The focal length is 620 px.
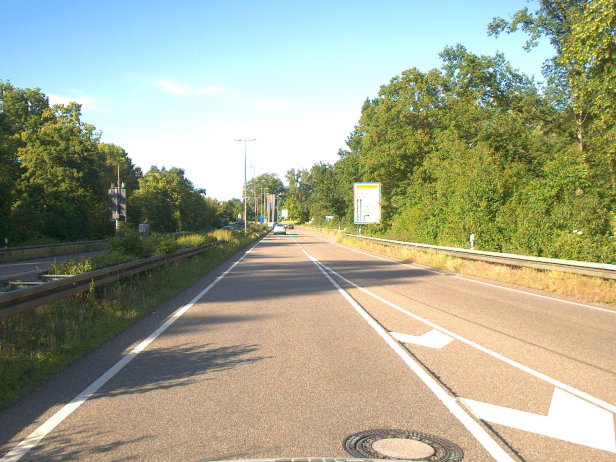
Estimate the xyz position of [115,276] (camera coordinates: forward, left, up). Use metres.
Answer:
(12.42, 3.87, -0.88)

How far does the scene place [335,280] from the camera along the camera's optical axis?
18538mm

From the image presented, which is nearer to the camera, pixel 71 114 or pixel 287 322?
pixel 287 322

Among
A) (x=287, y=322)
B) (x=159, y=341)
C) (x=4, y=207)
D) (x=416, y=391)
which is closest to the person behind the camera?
(x=416, y=391)

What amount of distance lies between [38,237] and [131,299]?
3897 cm

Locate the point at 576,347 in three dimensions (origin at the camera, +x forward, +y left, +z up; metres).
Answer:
(8.59, -3.66, -1.51)

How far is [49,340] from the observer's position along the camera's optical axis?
766cm

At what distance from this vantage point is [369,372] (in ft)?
22.4

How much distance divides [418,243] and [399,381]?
22.5m

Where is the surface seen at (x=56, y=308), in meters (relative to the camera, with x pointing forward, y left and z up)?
(9.82, 4.01, -1.18)

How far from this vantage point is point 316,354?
7723 mm

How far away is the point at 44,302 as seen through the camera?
28.2 feet

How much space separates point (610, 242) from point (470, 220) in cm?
693

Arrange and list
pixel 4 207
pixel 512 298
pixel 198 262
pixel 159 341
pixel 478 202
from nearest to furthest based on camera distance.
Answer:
pixel 159 341 < pixel 512 298 < pixel 198 262 < pixel 478 202 < pixel 4 207

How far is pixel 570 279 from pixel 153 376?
1187cm

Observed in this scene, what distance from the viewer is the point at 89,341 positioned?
8314 mm

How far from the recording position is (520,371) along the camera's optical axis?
701cm

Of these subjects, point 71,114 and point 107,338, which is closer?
point 107,338

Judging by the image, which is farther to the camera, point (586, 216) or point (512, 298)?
point (586, 216)

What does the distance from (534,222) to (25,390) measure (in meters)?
21.5

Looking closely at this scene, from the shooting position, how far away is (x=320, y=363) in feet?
24.0

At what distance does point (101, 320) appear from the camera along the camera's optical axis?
972 cm

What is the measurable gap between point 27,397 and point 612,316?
10.3 m
